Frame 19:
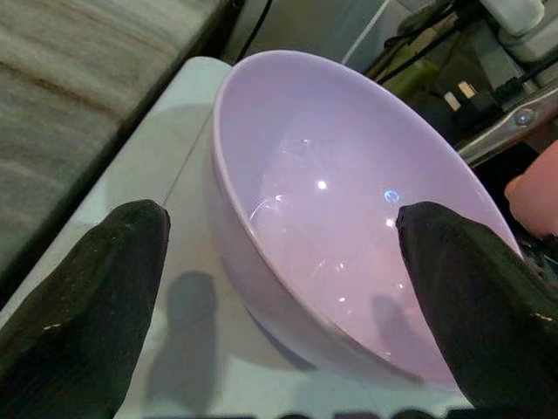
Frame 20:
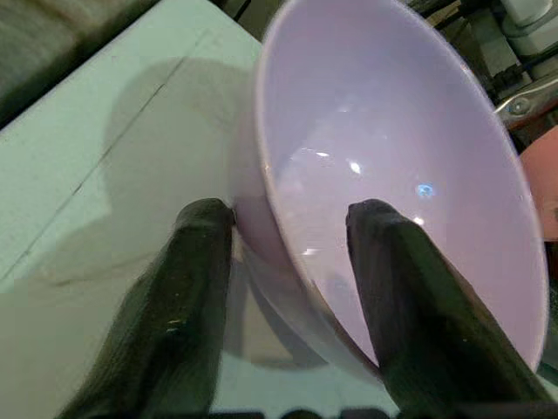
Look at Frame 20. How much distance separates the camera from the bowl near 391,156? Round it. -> It's roughly 17 cm from the lens.
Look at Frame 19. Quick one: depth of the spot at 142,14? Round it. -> The depth is 20 cm.
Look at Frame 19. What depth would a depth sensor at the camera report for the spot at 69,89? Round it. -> Approximately 15 cm.
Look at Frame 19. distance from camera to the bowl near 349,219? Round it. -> Somewhere near 18 cm.
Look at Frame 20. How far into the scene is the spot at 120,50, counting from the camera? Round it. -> Around 14 cm.
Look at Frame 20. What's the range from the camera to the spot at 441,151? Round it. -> The camera is 17 cm from the spot at 441,151.
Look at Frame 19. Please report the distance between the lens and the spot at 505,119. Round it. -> The depth is 26 cm.
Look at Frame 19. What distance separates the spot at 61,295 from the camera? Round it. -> Roughly 6 cm from the viewpoint.
